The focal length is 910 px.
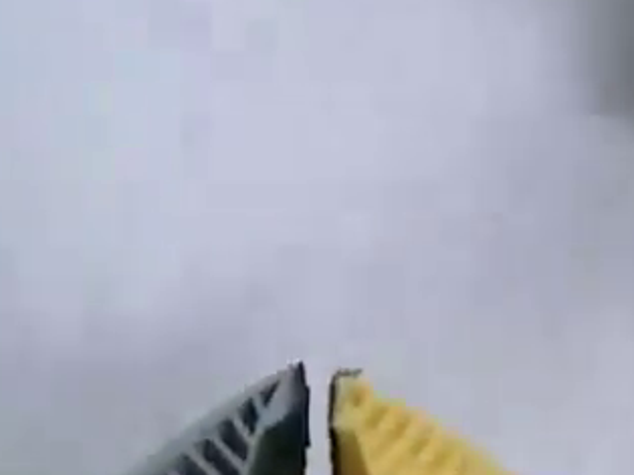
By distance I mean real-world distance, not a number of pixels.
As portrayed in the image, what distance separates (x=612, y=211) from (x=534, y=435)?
5.2cm

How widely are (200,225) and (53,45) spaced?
0.232 feet

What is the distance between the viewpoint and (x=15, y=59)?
0.802 feet

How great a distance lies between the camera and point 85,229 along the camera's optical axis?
21.9 centimetres

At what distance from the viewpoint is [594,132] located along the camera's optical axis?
8.02 inches

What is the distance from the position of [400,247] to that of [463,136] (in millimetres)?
31

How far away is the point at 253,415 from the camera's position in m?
0.117

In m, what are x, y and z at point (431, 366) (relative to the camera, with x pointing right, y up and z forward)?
(0.024, -0.027, 0.190)

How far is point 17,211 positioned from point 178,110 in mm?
45

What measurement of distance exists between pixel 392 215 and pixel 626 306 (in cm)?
5.4

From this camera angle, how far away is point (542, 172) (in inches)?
7.96

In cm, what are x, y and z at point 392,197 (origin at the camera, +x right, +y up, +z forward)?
(1.7, 0.9, 20.7)

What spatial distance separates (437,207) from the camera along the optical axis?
0.668 ft

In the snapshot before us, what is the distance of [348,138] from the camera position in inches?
8.48

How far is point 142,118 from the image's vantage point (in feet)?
0.752

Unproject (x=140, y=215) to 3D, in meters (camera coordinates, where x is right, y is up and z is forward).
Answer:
(-0.041, 0.005, 0.218)

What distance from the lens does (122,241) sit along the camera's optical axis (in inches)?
8.50

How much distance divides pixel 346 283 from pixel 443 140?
1.62 inches
